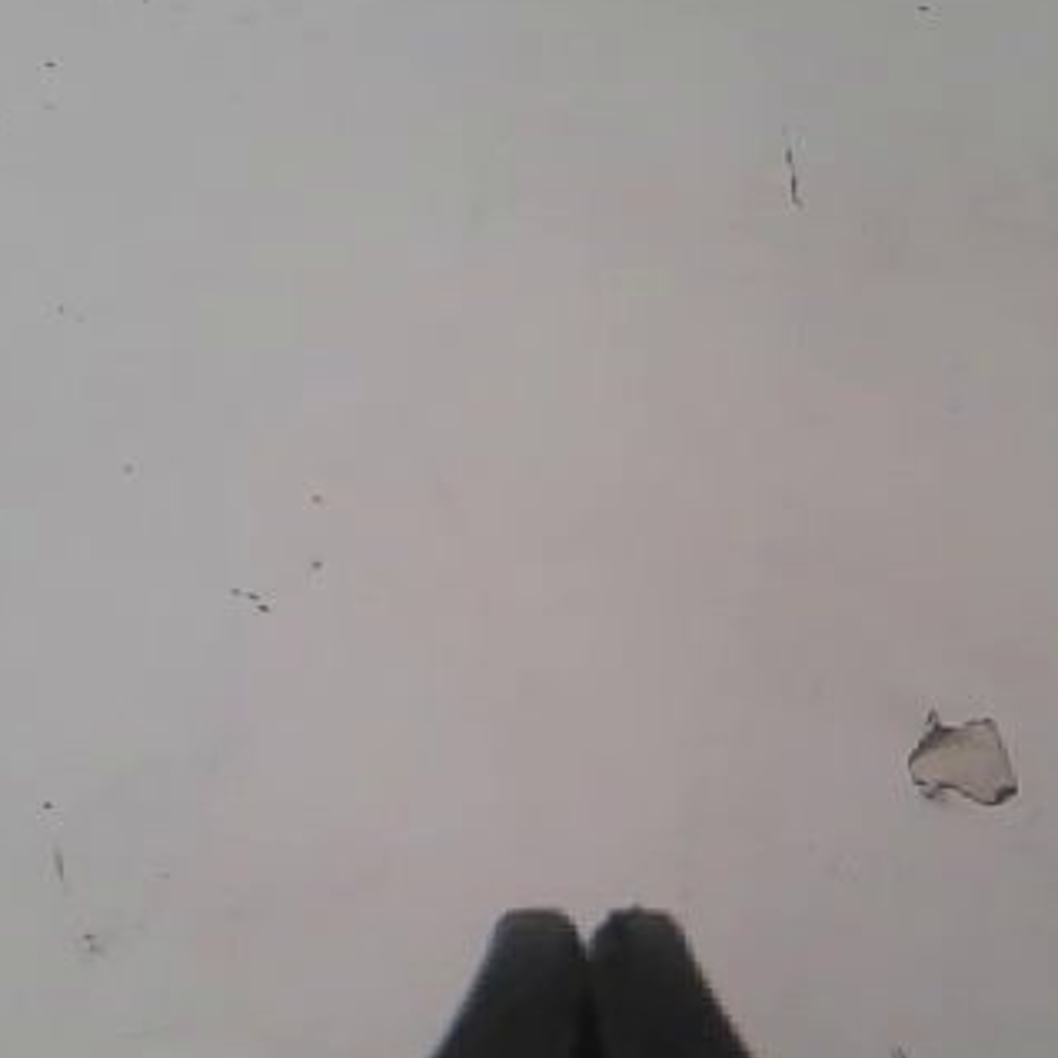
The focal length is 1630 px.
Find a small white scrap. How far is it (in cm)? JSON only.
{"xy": [963, 760], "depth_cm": 31.5}
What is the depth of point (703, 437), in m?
0.38
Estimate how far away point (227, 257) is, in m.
0.40
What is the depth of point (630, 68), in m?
0.50
